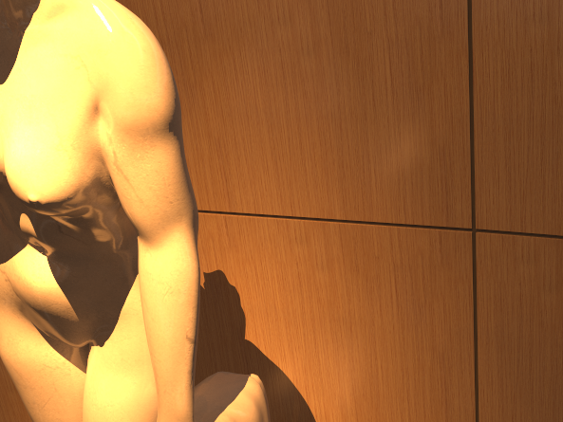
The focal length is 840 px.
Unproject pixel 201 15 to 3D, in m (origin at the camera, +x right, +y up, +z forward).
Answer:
(-0.16, 0.40, 1.74)

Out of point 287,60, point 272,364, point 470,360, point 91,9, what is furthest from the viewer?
point 272,364

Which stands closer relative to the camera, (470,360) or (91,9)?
(91,9)

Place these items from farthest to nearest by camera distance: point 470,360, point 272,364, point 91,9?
point 272,364 → point 470,360 → point 91,9

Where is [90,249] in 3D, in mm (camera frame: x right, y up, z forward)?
(-294, -60, 1317)

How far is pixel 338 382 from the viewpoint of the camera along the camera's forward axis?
2.04m

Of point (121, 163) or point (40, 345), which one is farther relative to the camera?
point (40, 345)

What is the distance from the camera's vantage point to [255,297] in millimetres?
2016

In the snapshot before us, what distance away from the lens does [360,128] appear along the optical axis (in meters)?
1.72

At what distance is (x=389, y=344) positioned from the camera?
1.93 metres

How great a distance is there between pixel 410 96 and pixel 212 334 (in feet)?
2.71

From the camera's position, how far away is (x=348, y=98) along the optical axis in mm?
1702

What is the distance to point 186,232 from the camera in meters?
1.21

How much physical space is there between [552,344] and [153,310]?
95cm

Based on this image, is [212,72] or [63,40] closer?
[63,40]

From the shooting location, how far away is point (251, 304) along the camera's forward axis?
6.66ft

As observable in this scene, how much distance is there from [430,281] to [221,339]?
0.58m

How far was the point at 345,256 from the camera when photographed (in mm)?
1873

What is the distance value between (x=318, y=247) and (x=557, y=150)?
573 millimetres

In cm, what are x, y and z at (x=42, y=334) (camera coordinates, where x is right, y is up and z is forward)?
(-41, -21, 147)

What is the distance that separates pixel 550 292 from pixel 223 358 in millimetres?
840

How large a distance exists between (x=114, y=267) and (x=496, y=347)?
91 cm

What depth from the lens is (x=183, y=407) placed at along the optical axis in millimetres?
1224
